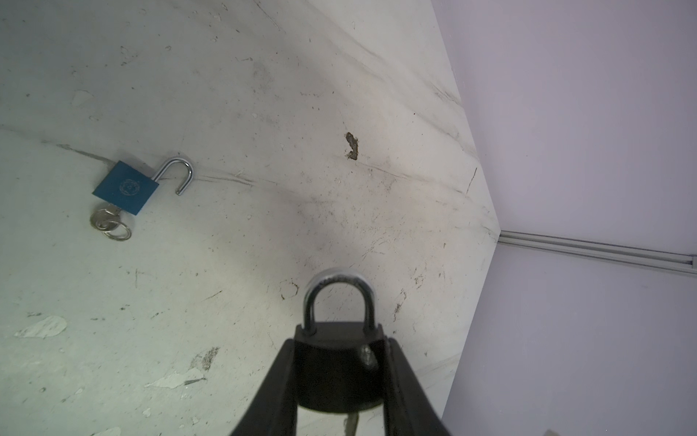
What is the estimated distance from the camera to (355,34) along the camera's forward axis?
0.284 m

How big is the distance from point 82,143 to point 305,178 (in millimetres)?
161

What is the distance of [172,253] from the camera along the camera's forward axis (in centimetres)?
18.2

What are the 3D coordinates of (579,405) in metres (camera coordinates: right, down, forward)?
(0.471, 0.357, 0.521)

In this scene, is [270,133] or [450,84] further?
[450,84]

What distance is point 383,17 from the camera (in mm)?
313

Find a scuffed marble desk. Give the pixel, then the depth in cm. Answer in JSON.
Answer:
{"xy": [263, 112], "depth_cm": 21.9}

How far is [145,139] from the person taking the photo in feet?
0.540

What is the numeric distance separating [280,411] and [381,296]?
31.6 centimetres

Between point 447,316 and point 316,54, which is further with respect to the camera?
point 447,316

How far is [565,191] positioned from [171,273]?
728 millimetres

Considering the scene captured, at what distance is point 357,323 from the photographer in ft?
0.310

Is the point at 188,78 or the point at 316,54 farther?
the point at 316,54

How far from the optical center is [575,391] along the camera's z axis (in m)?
0.534

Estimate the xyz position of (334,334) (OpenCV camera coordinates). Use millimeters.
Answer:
(-5, 39, 88)

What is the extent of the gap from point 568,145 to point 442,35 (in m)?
0.307

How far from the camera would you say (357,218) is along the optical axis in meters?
0.316

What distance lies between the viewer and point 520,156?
54.4cm
